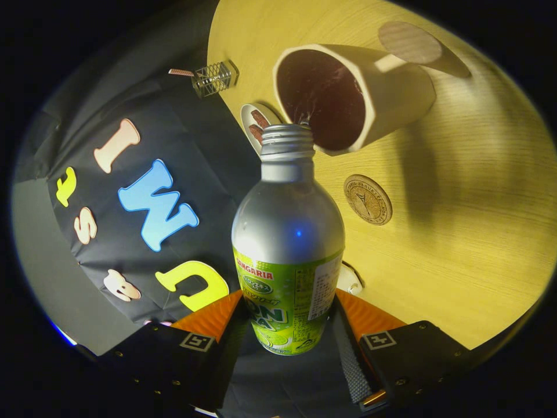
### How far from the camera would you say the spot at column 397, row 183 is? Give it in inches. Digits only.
7.9

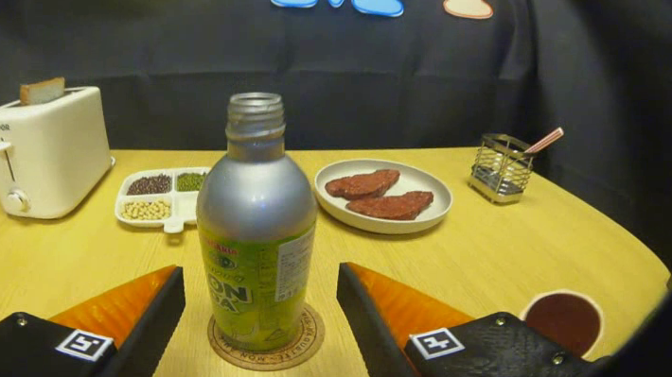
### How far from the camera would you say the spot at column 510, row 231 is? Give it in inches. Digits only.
14.4

